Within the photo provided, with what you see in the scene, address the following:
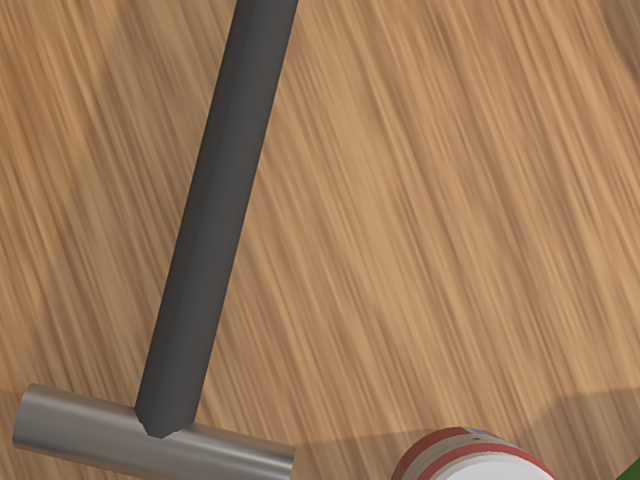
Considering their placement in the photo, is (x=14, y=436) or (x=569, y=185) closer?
(x=14, y=436)

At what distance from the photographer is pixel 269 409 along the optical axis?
19.72 inches

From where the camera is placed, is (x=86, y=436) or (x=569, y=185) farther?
(x=569, y=185)

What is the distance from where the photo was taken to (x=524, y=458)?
41.6 centimetres

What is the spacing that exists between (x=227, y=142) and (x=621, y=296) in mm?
176

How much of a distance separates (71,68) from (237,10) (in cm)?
7.7

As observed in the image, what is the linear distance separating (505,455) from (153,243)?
0.598 ft

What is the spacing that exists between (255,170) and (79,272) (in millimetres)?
86

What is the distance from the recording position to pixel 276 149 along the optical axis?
1.672 ft

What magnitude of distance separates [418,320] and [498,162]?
0.075m

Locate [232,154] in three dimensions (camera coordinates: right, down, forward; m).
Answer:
(-0.035, -0.034, 0.484)

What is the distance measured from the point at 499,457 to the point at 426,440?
8.1 centimetres

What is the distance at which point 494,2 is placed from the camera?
515mm

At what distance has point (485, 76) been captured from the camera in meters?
0.512

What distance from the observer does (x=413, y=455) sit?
1.534 feet

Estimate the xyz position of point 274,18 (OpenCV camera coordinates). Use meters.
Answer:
(-0.018, -0.090, 0.489)

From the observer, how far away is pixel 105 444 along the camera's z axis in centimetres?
47.3

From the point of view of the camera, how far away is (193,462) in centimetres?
47.3

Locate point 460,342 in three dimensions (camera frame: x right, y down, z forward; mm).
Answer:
(59, 43, 503)

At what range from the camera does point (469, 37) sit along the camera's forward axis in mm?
513
